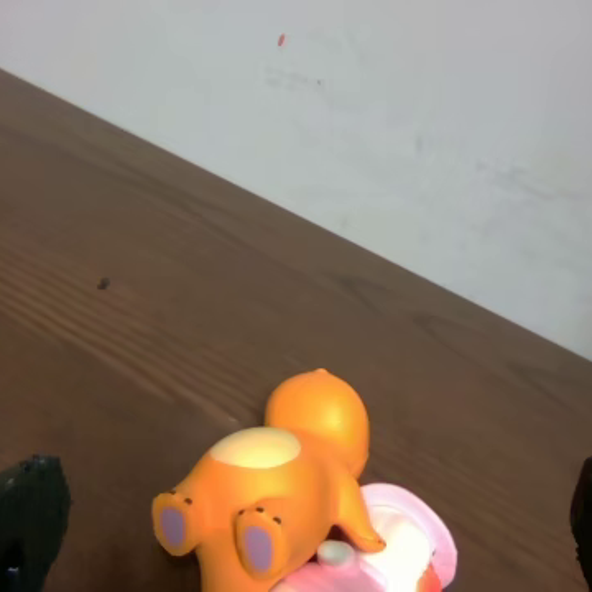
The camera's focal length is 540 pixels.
Which direction, left or right, do you sweep the pink-white toy seen at column 415, row 564 to get it closer to the gripper, as the camera sees it? -> left
If this photo were rotated 90 degrees counterclockwise, would the orange toy seen at column 250, row 512 be above or below the pink-white toy seen at column 415, row 564? -> below
